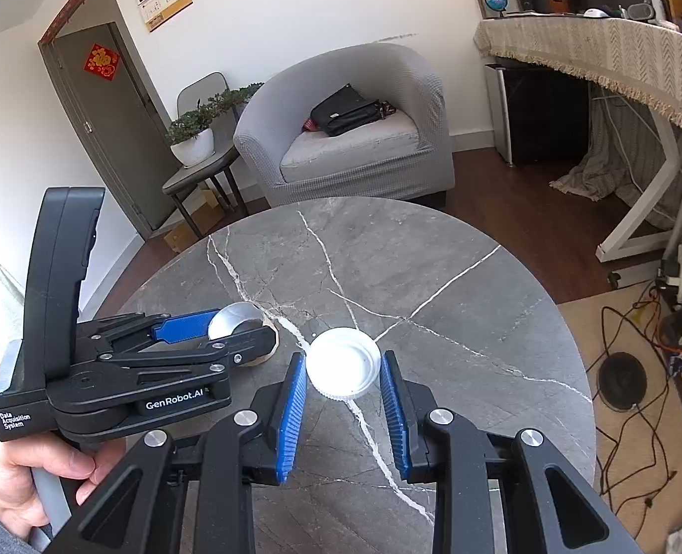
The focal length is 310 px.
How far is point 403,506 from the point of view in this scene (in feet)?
0.358

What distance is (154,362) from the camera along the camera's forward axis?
0.120 meters

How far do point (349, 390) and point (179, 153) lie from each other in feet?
4.907

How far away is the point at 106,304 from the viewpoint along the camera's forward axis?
5.355 feet

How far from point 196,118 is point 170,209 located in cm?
155.9

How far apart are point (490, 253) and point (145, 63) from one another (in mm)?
1993

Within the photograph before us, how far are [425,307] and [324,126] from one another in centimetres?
108.1

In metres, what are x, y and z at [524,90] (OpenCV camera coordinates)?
(0.766, -0.787, 0.932)

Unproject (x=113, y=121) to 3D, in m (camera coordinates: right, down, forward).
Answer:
(-1.834, -1.264, 1.710)

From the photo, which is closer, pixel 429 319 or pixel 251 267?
pixel 429 319

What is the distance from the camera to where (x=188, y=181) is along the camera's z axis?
1.208m

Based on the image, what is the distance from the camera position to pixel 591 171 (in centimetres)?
92.5

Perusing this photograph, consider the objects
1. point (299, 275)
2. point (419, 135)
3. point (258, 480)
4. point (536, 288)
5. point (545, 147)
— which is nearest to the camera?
point (258, 480)

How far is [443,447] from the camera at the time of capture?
6.8 cm

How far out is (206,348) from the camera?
0.144 m

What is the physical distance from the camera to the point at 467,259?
207mm

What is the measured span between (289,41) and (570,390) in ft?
5.300

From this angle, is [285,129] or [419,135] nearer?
[419,135]

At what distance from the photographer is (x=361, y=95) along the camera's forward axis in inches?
45.81

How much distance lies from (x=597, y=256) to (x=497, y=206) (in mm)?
445

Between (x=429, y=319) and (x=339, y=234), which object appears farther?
(x=339, y=234)

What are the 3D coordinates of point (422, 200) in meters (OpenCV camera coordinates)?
(0.321, -0.303, 1.149)

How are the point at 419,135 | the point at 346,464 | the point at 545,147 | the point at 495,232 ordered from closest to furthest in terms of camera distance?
the point at 346,464 < the point at 419,135 < the point at 495,232 < the point at 545,147
